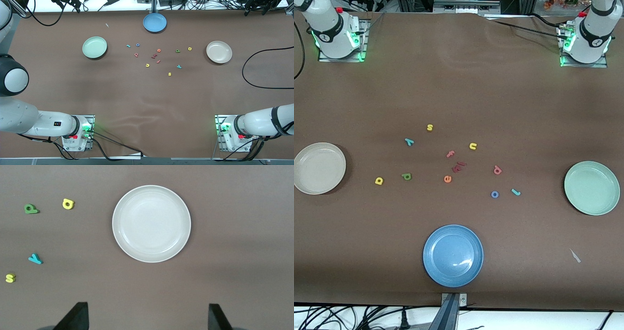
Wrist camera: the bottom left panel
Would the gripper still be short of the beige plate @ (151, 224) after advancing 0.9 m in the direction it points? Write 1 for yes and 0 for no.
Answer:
0
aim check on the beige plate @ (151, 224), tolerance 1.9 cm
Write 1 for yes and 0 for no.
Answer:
0
